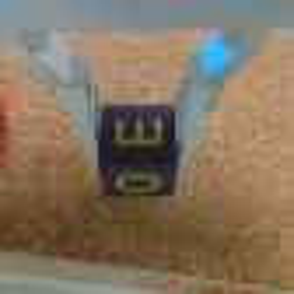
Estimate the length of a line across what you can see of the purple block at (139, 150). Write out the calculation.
Physical span ~ 3.8 cm
Edges: (99, 150), (176, 150)
Span in the image = 176 - 99 = 77 px
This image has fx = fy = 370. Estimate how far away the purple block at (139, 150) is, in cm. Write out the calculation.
Distance = focal length * physical span / span in the image = 370 * 3.8 / 77 = 18.3 cm
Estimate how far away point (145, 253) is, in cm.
20.6
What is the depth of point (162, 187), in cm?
20.6
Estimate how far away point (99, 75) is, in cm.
27.5
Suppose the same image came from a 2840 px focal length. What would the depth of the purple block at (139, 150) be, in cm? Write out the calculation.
Distance = focal length * physical span / span in the image = 2840 * 3.8 / 77 = 140.2 cm
